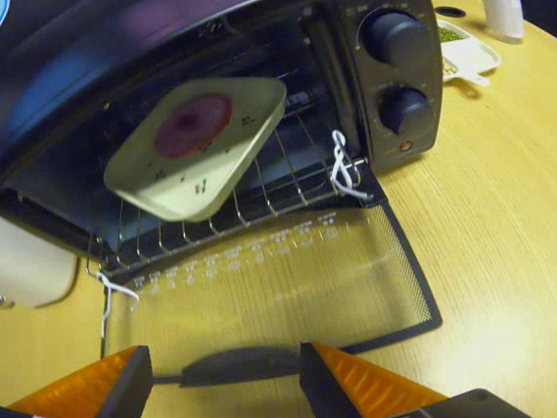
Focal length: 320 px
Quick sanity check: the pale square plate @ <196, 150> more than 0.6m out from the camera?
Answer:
No.
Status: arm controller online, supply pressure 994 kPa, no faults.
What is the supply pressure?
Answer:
The supply pressure is 994 kPa.
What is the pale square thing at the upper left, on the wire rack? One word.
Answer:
Plate
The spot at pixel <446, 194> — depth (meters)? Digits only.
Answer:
0.245
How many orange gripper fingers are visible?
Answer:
Two orange gripper fingers are visible.
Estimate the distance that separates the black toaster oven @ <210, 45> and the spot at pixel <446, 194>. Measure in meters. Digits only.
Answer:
0.220
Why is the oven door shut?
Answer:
The oven door isn't shut; it's hanging open.
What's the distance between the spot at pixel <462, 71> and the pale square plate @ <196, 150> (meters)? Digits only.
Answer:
0.310
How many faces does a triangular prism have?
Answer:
A triangular prism has five faces.
